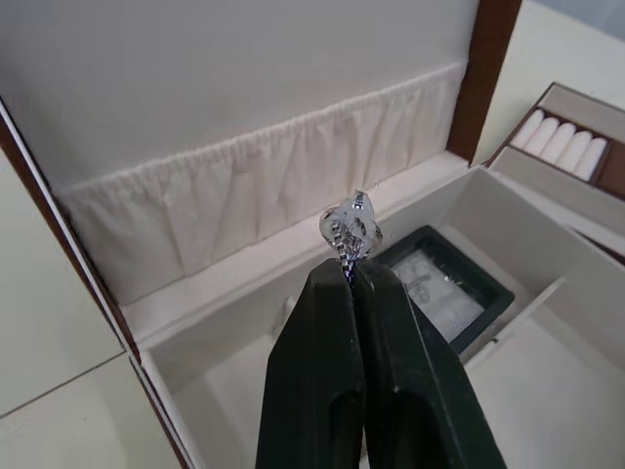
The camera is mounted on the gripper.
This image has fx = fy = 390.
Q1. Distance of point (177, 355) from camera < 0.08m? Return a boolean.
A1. false

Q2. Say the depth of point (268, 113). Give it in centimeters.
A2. approx. 16.1cm

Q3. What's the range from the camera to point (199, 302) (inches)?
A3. approx. 6.6in

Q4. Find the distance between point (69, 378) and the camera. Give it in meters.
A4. approx. 0.198m

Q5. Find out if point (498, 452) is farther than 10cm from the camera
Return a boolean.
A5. false

